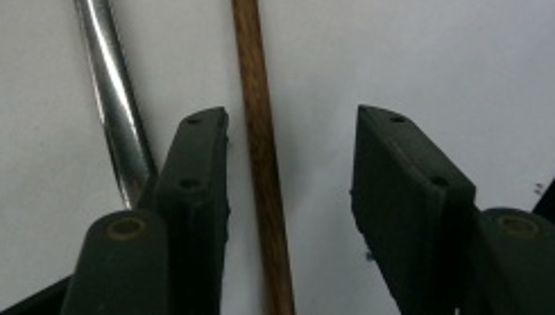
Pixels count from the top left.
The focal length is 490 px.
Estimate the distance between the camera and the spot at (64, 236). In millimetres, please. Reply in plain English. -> The spot at (64, 236) sits 114 mm from the camera.
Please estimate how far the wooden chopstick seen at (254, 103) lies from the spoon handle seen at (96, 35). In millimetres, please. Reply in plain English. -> The Euclidean distance from the wooden chopstick seen at (254, 103) to the spoon handle seen at (96, 35) measures 41 mm.
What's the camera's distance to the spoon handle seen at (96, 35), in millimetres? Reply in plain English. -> Relative to the camera, the spoon handle seen at (96, 35) sits at a depth of 110 mm.
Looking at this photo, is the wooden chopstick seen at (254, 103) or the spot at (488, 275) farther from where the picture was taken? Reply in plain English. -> Of the wooden chopstick seen at (254, 103) and the spot at (488, 275), the one farther from the camera is the wooden chopstick seen at (254, 103).
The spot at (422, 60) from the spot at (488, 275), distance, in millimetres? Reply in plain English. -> The 3D distance between the spot at (422, 60) and the spot at (488, 275) comes to 74 mm.
